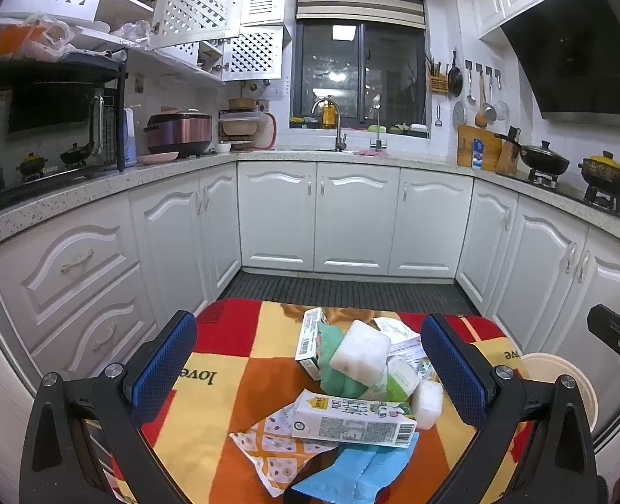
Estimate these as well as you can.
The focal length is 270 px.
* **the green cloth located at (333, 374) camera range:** 0.3 meters
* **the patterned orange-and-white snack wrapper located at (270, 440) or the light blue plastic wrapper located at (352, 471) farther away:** The patterned orange-and-white snack wrapper
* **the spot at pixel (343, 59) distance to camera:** 1.7 meters
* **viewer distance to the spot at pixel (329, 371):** 0.3 meters
